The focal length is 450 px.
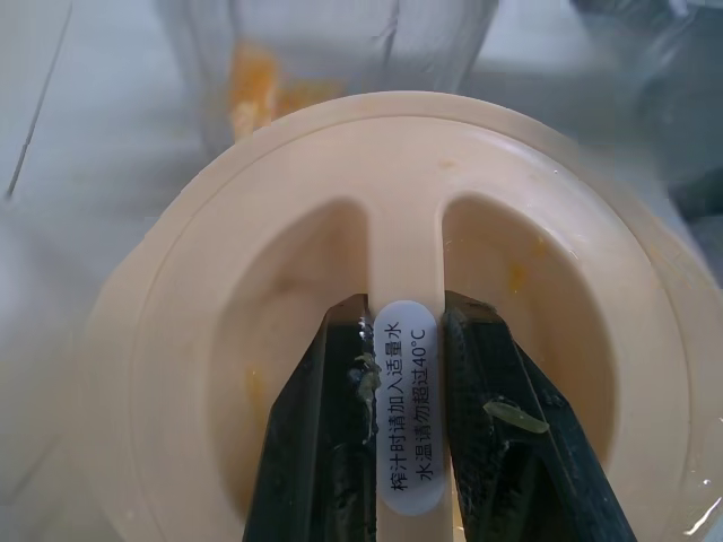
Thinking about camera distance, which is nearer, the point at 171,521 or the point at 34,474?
the point at 171,521

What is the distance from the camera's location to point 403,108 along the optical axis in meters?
0.118

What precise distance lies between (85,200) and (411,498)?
21.8 cm

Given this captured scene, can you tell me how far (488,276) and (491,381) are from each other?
0.055 metres

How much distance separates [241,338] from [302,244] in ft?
0.089

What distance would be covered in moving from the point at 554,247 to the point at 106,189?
214 millimetres

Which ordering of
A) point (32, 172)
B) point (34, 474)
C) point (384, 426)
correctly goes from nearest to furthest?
point (384, 426) → point (34, 474) → point (32, 172)

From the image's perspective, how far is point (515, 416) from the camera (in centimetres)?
6.1

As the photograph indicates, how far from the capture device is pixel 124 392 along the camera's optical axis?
0.095m

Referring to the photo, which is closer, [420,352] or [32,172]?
[420,352]

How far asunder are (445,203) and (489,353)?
4.4 centimetres

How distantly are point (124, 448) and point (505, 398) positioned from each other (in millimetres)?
77

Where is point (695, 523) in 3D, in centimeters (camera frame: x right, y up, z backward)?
(6.4, -4.8, -8.4)

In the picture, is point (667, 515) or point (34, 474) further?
point (34, 474)

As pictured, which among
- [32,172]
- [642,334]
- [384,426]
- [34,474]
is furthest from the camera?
[32,172]

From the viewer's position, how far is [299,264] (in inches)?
4.45

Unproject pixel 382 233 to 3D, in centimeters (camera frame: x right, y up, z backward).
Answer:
(0.5, 0.9, -9.7)

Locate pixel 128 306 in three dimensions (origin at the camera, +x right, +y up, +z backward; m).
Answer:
(-0.052, -0.007, -0.100)

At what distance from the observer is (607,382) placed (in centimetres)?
9.7

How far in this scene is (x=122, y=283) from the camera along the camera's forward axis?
0.335ft

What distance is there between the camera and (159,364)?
9.8 centimetres

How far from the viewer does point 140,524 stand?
0.282 ft

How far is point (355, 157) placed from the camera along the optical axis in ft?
0.361
